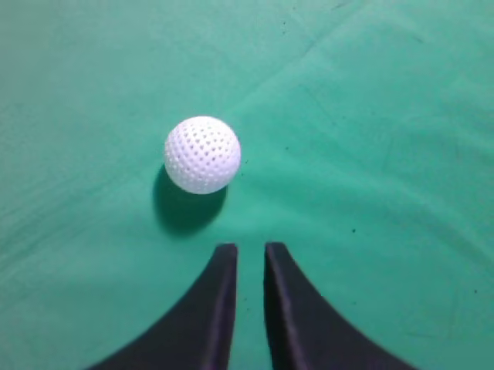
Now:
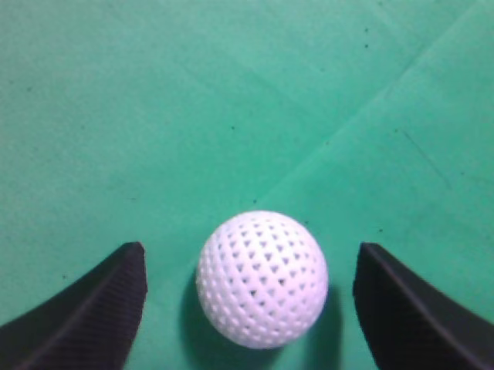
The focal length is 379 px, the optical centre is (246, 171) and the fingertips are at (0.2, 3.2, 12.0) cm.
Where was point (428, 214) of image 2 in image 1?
[320, 141]
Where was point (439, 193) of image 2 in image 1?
[327, 128]
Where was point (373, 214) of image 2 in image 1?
[283, 138]
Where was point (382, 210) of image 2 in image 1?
[289, 136]
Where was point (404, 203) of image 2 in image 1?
[304, 133]
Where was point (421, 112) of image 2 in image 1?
[318, 76]
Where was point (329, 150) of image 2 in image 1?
[256, 95]
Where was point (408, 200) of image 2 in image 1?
[307, 130]
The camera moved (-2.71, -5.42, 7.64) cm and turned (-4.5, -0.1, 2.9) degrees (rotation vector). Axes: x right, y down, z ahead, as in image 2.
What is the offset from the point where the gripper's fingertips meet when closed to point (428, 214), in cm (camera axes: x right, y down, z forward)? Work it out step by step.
Same point in image 1: (320, 141)
Lens distortion: small
Without the rotation = (320, 141) rotated by (4.5, 0.1, -2.9) degrees = (319, 107)
Parallax in x = 319 - 428 = -109 px
Pixels from centre = 319 - 246 = 73 px
Depth = (focal length × move right - pixels from centre × move ahead) / parallax = (379 × (-2.71) - 73 × 7.64) / (-109) = (-1027.09 - 557.72) / (-109) = -1584.81 / (-109) = 14.5 cm
Right of the camera = (x - centre x) × depth / focal length = (428 - 246) × 14.5 / 379 = 7.0 cm
Down from the camera = (y - centre y) × depth / focal length = (214 - 171) × 14.5 / 379 = 1.6 cm
From the fingertips = (right, down, depth) - fingertips = (7.0, 1.6, 14.5) - (0.2, 3.2, 12.0) = (6.8, -1.6, 2.5) cm
If I closed now, would that point be between the fingertips? no
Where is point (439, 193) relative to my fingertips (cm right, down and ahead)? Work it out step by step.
Same point in image 1: (327, 128)
Lens distortion: small
Without the rotation = (327, 128) rotated by (4.5, 0.1, -2.9) degrees = (326, 93)
Parallax in x = 326 - 439 = -113 px
Pixels from centre = 326 - 246 = 80 px
Depth = (focal length × move right - pixels from centre × move ahead) / parallax = (379 × (-2.71) - 80 × 7.64) / (-113) = (-1027.09 - 611.2) / (-113) = -1638.29 / (-113) = 14.5 cm
Right of the camera = (x - centre x) × depth / focal length = (439 - 246) × 14.5 / 379 = 7.4 cm
Down from the camera = (y - centre y) × depth / focal length = (193 - 171) × 14.5 / 379 = 0.8 cm
From the fingertips = (right, down, depth) - fingertips = (7.4, 0.8, 14.5) - (0.2, 3.2, 12.0) = (7.2, -2.4, 2.5) cm
If I closed now, would that point be between the fingertips? no
